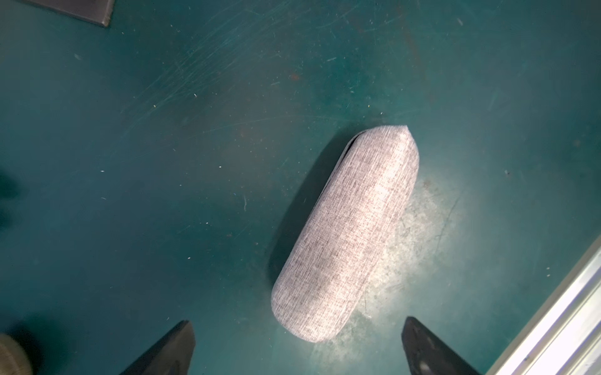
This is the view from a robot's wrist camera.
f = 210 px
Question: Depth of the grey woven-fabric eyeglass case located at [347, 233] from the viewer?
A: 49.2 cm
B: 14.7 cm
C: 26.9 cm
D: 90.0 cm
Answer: B

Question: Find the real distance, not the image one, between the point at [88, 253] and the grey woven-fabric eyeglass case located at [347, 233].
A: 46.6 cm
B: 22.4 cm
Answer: B

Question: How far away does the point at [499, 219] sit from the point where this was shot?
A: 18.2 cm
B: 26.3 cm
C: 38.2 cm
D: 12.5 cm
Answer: A

